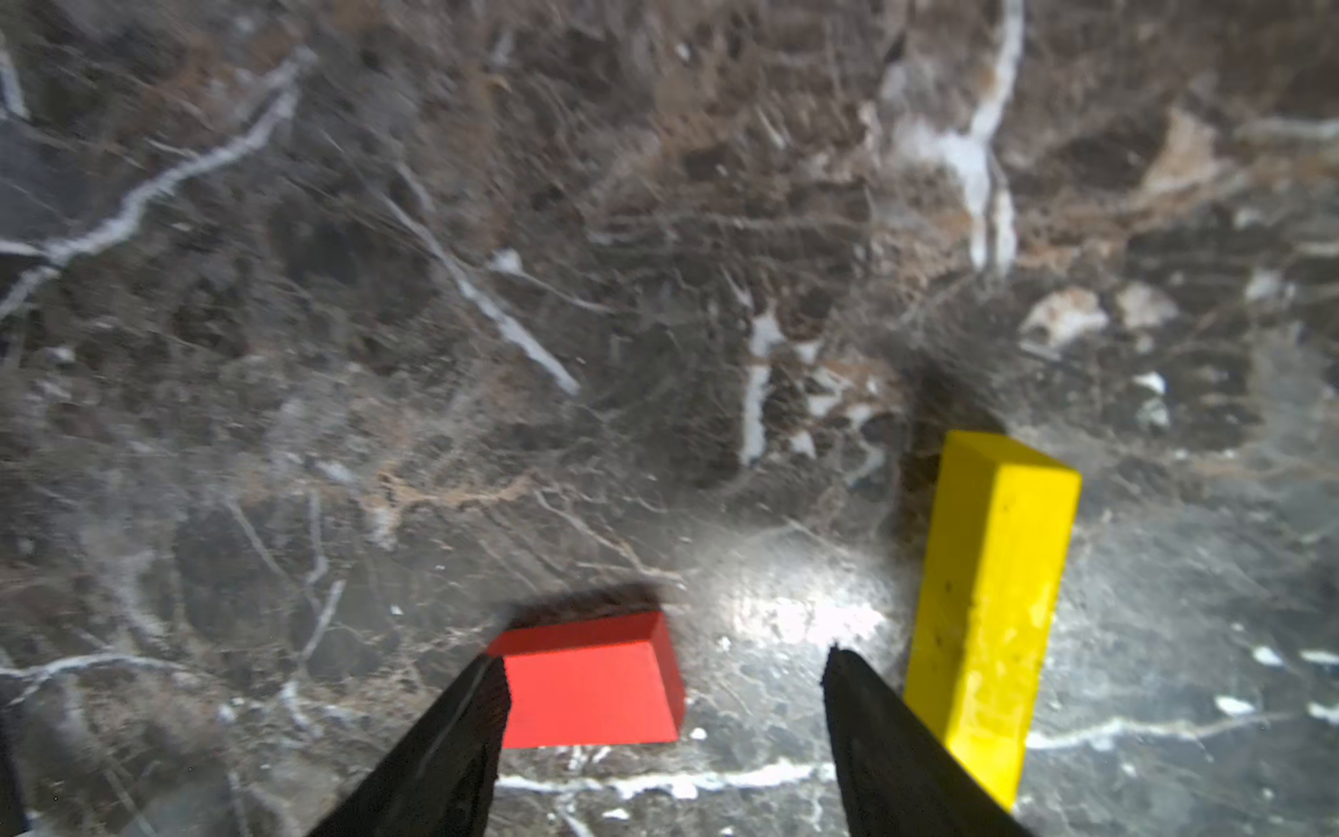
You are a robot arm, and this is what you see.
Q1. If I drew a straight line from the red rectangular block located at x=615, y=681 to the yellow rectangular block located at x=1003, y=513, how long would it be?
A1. It comes to 0.104 m.

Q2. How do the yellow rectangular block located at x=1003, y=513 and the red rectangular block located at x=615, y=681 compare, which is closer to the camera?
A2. The closer one is the yellow rectangular block.

